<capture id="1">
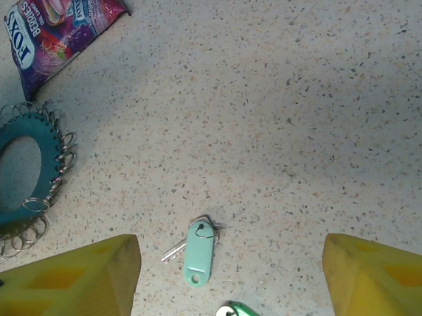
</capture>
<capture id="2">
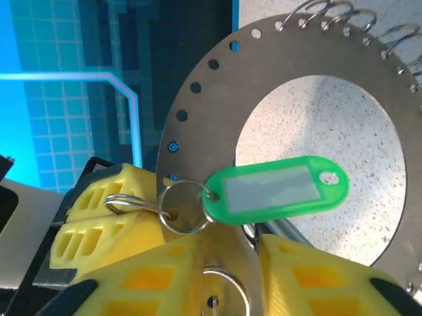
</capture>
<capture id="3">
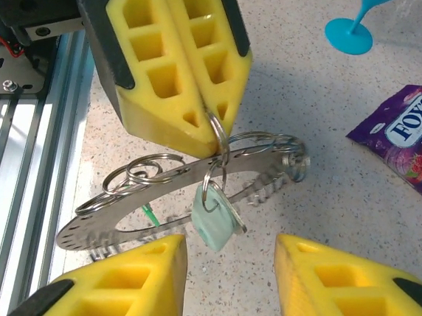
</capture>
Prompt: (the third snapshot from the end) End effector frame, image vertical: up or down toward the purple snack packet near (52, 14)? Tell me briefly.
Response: Camera frame says up.

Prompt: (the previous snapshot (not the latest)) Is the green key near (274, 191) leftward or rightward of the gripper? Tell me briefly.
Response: From what I can see, right.

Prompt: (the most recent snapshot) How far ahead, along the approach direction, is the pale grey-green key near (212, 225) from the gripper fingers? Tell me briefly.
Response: 2.6 cm forward.

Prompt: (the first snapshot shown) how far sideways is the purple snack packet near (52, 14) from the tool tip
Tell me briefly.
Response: Just about 19.6 cm to the left.

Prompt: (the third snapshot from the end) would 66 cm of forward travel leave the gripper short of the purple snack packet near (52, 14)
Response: no

